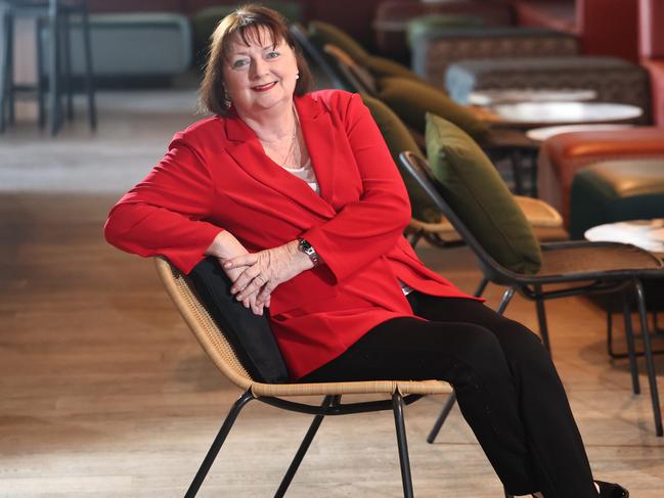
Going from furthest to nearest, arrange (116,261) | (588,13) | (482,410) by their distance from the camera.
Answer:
(588,13) → (116,261) → (482,410)

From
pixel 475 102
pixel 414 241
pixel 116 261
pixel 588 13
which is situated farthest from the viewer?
pixel 588 13

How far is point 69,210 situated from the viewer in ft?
30.5

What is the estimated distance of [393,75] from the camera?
9.51 metres

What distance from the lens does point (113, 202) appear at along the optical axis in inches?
376

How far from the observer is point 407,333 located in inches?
136

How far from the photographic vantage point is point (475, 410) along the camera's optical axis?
3.33m

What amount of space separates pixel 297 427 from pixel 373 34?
649 inches

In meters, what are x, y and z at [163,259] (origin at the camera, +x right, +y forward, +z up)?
(-0.33, 3.43, -0.02)

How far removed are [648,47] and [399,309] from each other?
7370 mm

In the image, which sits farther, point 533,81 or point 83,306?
point 533,81

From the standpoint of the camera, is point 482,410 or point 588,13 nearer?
point 482,410

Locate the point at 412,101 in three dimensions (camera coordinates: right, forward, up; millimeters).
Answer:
(355, 7626, 648)

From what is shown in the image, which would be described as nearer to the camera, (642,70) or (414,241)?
(414,241)

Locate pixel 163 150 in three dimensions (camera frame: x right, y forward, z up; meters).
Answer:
(-1.18, 12.12, 0.69)

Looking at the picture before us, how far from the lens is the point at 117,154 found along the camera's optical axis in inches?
467

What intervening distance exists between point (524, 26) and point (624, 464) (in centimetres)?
1353

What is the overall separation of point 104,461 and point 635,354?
1.74 meters

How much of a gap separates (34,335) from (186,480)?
1.98 meters

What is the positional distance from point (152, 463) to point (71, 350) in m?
1.49

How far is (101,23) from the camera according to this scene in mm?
17040

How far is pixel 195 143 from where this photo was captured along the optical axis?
12.0 ft

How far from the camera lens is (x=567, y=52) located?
41.3 feet
